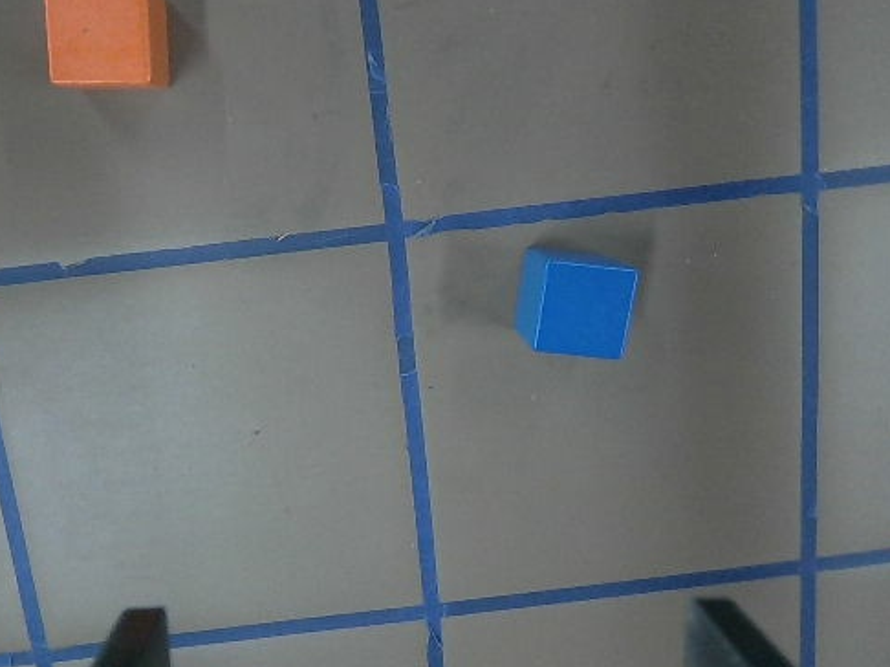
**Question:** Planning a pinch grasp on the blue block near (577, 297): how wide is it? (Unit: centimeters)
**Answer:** 6.4

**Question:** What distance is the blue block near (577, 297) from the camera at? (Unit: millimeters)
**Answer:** 447

